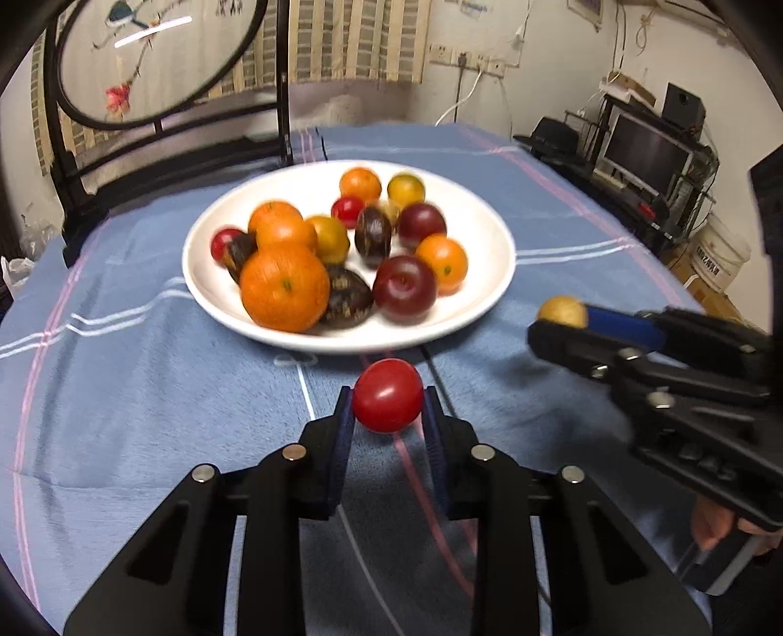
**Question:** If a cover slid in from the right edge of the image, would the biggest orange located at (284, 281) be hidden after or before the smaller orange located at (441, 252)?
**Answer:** after

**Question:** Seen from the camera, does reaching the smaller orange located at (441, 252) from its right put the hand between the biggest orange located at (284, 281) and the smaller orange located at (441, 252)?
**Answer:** no

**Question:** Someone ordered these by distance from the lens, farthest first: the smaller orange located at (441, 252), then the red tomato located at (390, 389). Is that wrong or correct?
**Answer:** correct

